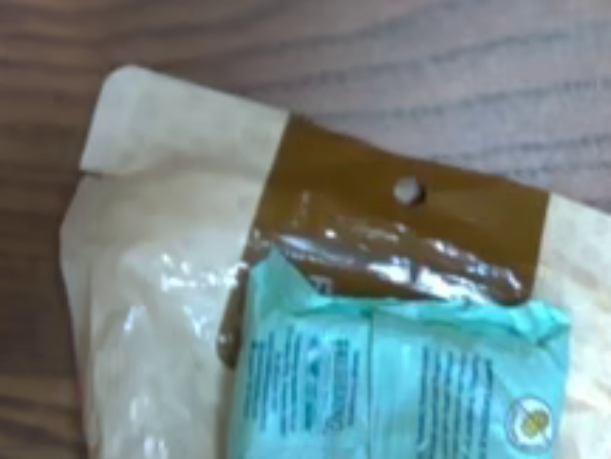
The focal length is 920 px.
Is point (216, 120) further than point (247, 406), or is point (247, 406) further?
point (216, 120)

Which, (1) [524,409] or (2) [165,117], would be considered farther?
(2) [165,117]

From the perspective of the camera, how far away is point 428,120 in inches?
9.30

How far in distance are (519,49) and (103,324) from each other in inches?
4.80

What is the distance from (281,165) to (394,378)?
0.060m

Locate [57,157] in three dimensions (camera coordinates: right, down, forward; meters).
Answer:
(-0.058, -0.017, 0.236)

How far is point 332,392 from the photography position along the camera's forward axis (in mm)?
199

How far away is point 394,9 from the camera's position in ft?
0.771

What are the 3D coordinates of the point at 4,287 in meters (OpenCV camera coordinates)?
(-0.072, 0.015, 0.238)

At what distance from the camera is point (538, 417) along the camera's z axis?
20.1cm

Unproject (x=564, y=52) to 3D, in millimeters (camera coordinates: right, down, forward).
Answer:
(67, -46, 235)

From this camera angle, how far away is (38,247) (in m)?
0.237

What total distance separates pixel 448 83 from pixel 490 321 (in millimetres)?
64

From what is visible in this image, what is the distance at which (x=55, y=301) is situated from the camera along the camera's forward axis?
0.238 metres

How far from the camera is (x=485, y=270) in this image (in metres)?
0.223

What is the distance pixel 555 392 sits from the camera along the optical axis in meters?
0.205

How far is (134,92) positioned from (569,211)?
0.112 meters

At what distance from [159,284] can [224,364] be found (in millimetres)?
23

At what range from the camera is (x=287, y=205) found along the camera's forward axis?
0.221 meters

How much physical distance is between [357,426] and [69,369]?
81 mm

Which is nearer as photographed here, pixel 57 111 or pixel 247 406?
pixel 247 406
